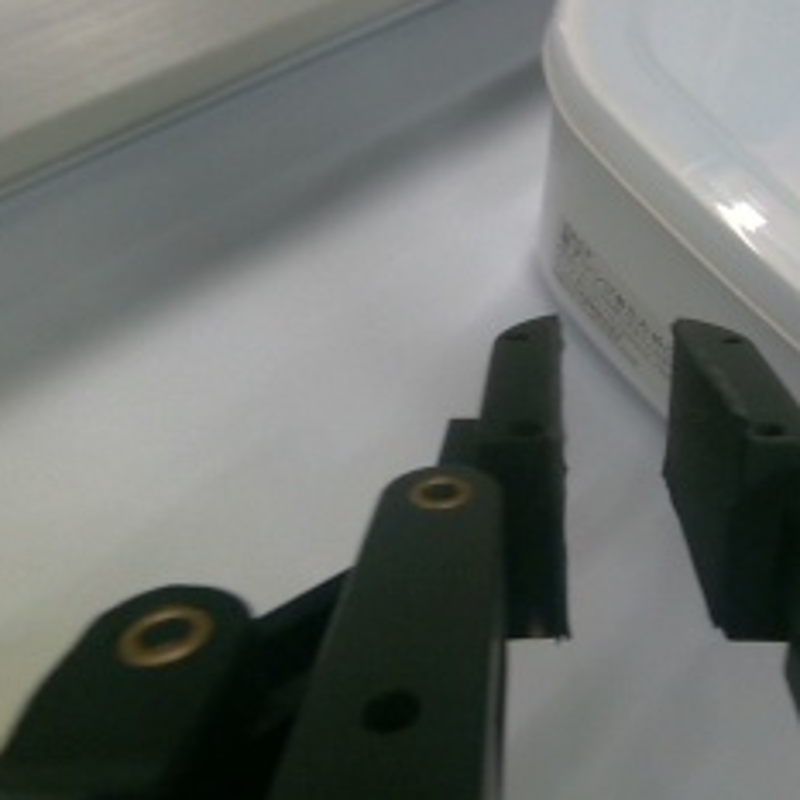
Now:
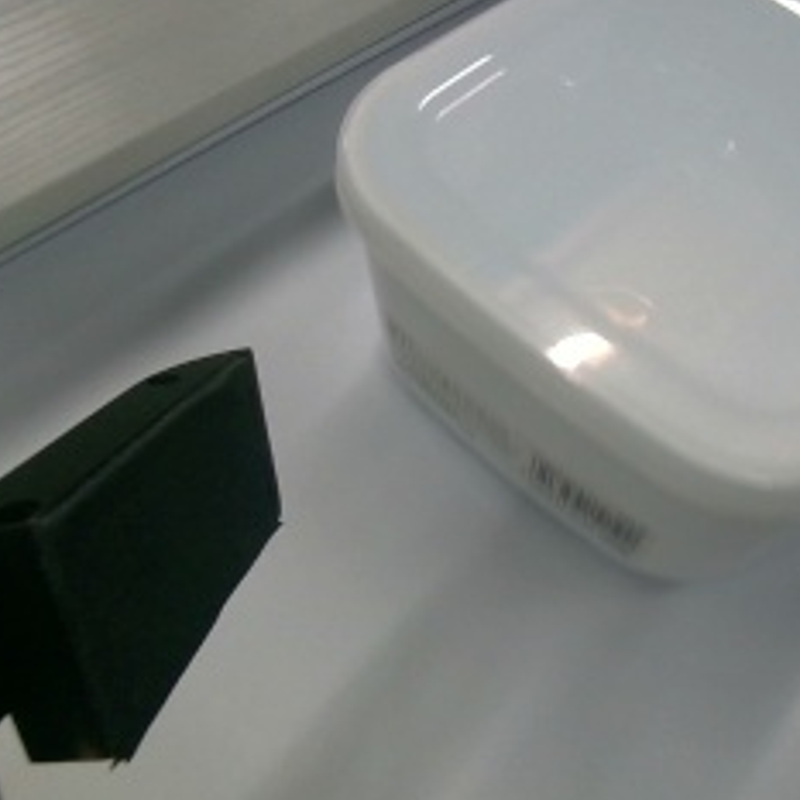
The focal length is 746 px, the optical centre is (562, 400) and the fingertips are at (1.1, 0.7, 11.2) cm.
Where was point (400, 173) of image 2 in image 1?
[620, 53]
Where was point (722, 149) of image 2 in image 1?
out of view
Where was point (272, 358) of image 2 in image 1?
[420, 262]
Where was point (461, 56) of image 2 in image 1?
out of view
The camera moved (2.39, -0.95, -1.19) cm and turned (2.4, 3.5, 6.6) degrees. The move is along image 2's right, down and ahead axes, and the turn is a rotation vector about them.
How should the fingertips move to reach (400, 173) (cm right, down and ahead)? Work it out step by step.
Same point in image 1: (620, 53)
Lens distortion: small
Corrected for the turn = (620, 53) rotated by (-2.4, -3.5, -6.6) degrees = (536, 89)
Shift in x = 536 - 400 = 136 px
Pixels from centre = 536 - 562 = -26 px
Depth = (focal length × move right - pixels from centre × move ahead) / shift = (746 × 2.39 - (-26) × (-1.19)) / 136 = (1782.94 - 30.94) / 136 = 1752 / 136 = 12.9 cm
Right of the camera = (x - centre x) × depth / focal length = (400 - 562) × 12.9 / 746 = -2.8 cm
Down from the camera = (y - centre y) × depth / focal length = (173 - 400) × 12.9 / 746 = -3.9 cm
From the fingertips = (right, down, depth) - fingertips = (-2.8, -3.9, 12.9) - (1.1, 0.7, 11.2) = (-3.9, -4.6, 1.7) cm
Is that point where the fingertips would close? no
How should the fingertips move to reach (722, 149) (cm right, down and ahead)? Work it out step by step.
Same point in image 1: out of view, so can't triangulate
Depth ≈ 13.8 cm
Right of the camera = (x - centre x) × depth / focal length = (722 - 562) × 13.8 / 746 = 3.0 cm
Down from the camera = (y - centre y) × depth / focal length = (149 - 400) × 13.8 / 746 = -4.6 cm
From the fingertips = (right, down, depth) - fingertips = (3.0, -4.6, 13.8) - (1.1, 0.7, 11.2) = (1.9, -5.3, 2.6) cm
Is that point where the fingertips would close? no
